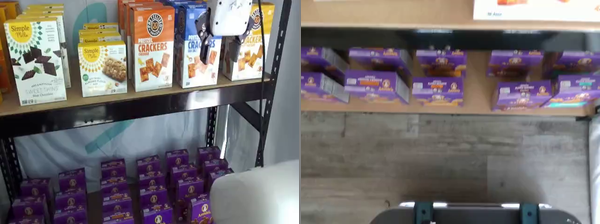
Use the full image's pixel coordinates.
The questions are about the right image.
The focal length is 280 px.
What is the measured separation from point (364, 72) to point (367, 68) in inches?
5.22

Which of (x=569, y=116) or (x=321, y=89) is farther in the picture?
(x=569, y=116)

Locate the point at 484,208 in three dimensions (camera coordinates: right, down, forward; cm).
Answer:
(6.9, 21.2, 65.4)

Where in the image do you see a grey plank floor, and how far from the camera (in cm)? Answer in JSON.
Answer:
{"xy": [441, 149], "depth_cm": 100.0}

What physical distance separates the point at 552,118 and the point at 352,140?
2.354 ft

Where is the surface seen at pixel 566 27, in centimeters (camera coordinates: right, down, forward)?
(11.7, -9.4, 29.9)

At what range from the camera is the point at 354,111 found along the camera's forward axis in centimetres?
97.0

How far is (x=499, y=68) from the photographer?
85.2cm

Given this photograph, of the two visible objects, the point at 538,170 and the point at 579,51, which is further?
the point at 538,170

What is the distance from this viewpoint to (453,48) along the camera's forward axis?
0.36 metres

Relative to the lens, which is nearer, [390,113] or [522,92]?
[522,92]

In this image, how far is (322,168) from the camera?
100.7cm

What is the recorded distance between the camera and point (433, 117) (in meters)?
1.02

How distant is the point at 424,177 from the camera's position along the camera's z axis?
99.0cm

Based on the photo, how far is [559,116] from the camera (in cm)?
99.4

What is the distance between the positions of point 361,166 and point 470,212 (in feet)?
1.67

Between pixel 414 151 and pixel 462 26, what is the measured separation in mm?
750

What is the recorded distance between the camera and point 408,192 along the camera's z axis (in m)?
0.98
